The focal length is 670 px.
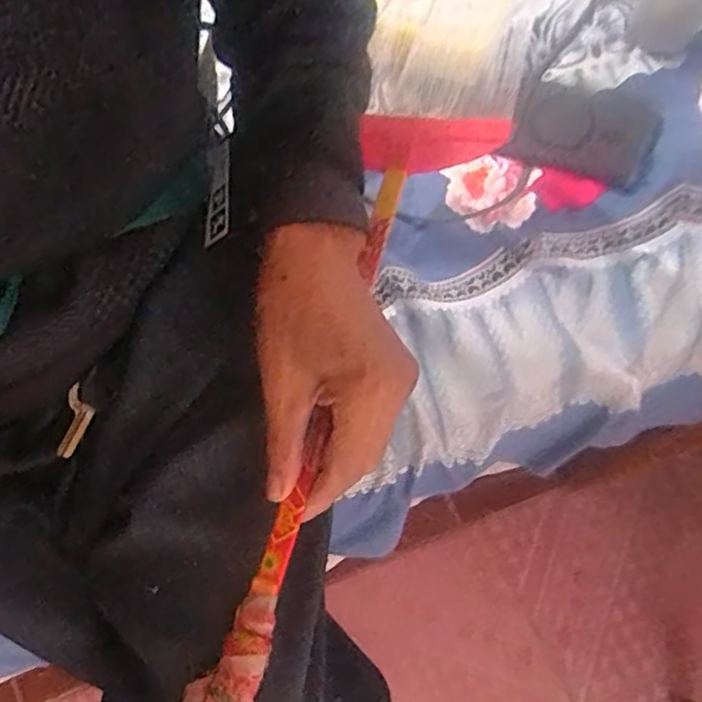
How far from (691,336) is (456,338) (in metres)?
0.20

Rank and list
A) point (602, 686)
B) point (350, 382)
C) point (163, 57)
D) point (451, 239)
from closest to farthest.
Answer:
point (350, 382) < point (163, 57) < point (451, 239) < point (602, 686)

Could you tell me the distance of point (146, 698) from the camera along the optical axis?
0.33 metres

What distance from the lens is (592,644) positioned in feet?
3.33

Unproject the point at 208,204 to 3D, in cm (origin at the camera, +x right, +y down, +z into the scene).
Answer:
(-8.8, -8.4, 41.0)

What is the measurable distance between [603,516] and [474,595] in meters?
0.22

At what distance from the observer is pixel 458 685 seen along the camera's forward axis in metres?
0.98

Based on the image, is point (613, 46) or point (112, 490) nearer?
point (112, 490)

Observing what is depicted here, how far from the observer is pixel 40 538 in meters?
0.39

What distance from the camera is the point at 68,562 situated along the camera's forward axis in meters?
0.39

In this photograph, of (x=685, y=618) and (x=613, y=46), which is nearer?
(x=613, y=46)

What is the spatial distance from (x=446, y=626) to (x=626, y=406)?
543mm

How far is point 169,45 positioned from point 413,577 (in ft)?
2.83

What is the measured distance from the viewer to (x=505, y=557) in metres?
1.05

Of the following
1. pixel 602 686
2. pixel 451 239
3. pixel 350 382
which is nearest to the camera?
pixel 350 382

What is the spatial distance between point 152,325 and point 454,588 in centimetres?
78.5

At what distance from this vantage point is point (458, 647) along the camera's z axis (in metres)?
1.00

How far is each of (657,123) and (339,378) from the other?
0.43 meters

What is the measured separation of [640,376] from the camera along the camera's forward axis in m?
0.64

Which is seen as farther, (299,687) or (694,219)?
(694,219)

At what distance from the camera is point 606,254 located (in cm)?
62.4

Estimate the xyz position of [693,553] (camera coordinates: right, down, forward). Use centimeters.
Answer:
(46.9, 29.6, 101.9)

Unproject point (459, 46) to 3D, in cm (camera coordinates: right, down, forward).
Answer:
(8.0, -24.4, 64.3)
